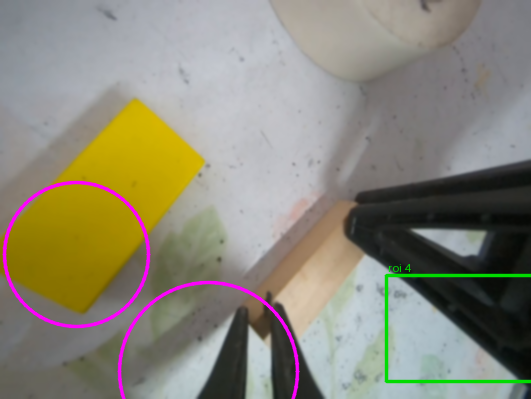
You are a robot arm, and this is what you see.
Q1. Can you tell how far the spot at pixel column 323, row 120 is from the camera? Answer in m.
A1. 0.120 m

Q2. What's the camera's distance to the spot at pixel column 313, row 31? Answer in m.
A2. 0.099 m

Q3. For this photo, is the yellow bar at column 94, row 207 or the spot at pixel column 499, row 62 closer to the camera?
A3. the yellow bar at column 94, row 207

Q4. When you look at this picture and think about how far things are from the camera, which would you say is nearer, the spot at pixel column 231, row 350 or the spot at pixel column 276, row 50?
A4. the spot at pixel column 231, row 350

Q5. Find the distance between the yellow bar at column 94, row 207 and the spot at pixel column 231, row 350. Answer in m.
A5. 0.060 m

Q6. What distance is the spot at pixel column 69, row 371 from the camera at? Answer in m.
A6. 0.081 m

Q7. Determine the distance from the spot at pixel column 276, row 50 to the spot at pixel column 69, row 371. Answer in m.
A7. 0.149 m

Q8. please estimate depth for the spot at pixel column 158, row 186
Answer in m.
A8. 0.076 m

